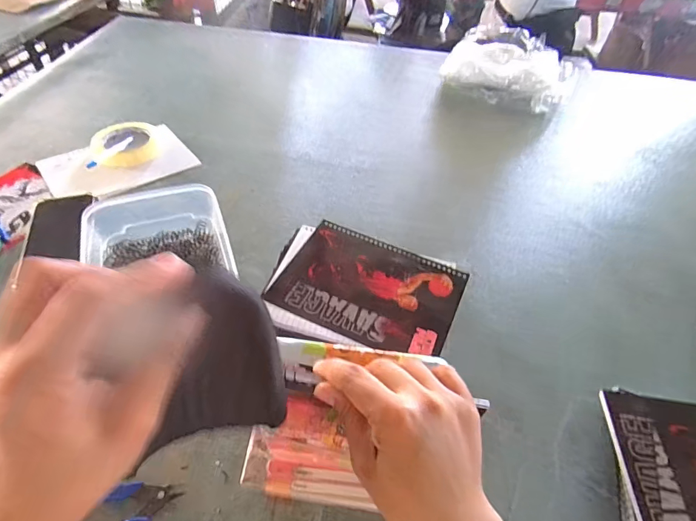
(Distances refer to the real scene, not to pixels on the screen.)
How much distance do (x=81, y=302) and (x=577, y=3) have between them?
6.134ft

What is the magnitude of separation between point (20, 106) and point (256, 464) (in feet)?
2.736

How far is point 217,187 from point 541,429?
547 millimetres

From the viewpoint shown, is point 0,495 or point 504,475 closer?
point 0,495

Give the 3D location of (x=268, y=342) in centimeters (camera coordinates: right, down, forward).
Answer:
(-4.4, 4.5, 23.0)

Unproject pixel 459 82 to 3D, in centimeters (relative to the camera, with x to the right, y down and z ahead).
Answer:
(25.3, -40.7, 95.5)

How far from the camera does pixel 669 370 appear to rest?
493 millimetres

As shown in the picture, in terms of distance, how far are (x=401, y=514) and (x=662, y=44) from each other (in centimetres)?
283.9

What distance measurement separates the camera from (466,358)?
0.482m

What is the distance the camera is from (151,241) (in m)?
0.568

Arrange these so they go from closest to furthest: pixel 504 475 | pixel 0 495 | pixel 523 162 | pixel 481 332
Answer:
pixel 0 495 → pixel 504 475 → pixel 481 332 → pixel 523 162

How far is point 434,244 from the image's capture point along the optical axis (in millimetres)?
621

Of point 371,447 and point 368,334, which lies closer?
point 371,447

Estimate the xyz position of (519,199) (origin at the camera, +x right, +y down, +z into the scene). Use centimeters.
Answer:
(28.9, -10.3, 70.6)

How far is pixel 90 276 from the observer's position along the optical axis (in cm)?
17.0

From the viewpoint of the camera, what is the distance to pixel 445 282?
0.486 metres

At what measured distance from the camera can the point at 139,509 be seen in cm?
36.4

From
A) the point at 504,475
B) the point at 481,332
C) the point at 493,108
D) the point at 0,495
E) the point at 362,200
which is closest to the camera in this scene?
the point at 0,495

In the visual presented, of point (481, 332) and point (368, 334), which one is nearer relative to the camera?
point (368, 334)

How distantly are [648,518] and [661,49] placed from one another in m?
2.678

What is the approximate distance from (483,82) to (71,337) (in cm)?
97.4

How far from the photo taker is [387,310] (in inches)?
17.94

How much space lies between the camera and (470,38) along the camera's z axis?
3.650 ft
